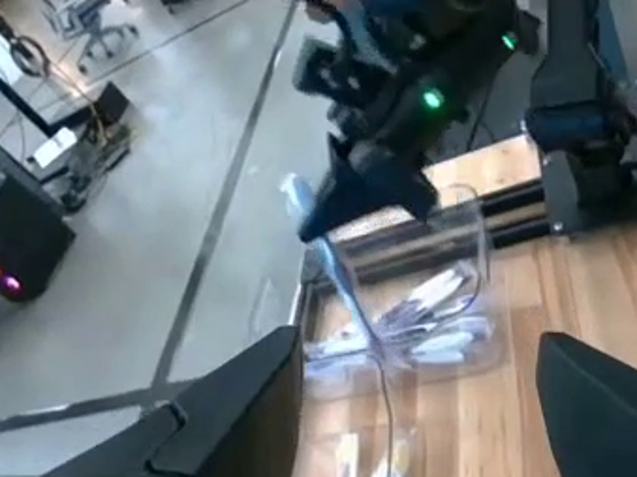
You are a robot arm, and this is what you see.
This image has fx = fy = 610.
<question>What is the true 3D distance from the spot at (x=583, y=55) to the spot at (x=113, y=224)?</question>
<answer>The distance is about 128.7 inches.</answer>
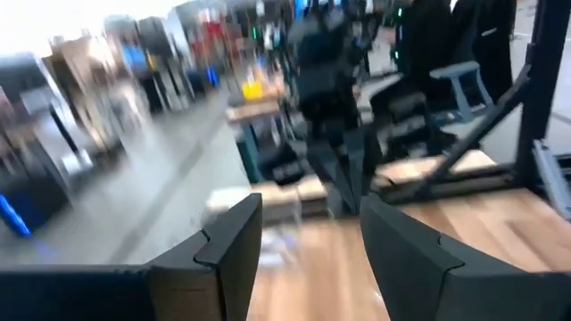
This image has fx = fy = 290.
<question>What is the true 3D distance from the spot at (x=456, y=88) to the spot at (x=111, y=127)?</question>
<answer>The distance is about 187.7 inches.</answer>
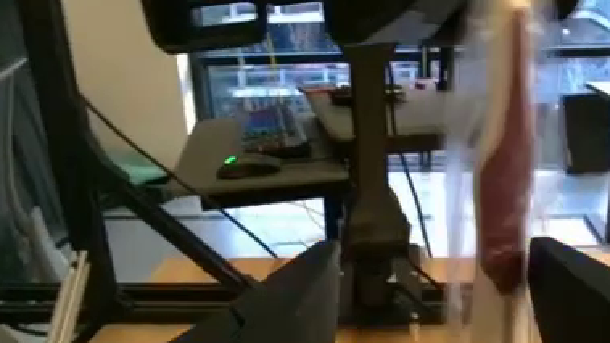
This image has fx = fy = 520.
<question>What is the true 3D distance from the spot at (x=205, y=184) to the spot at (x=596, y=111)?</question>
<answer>The distance is about 119.3 inches.</answer>
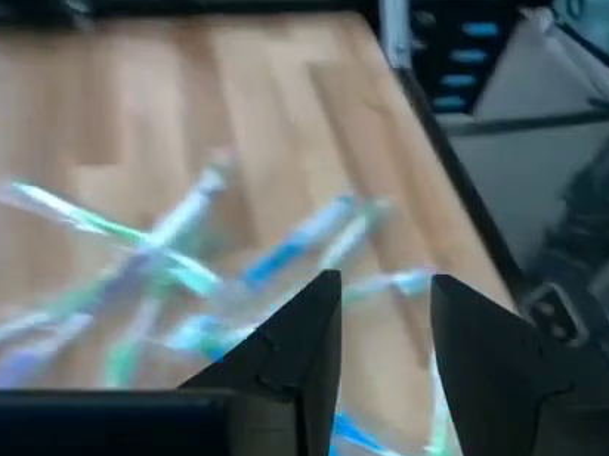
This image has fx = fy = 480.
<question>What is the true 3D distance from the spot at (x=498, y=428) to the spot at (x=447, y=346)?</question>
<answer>The distance is about 0.9 inches.</answer>
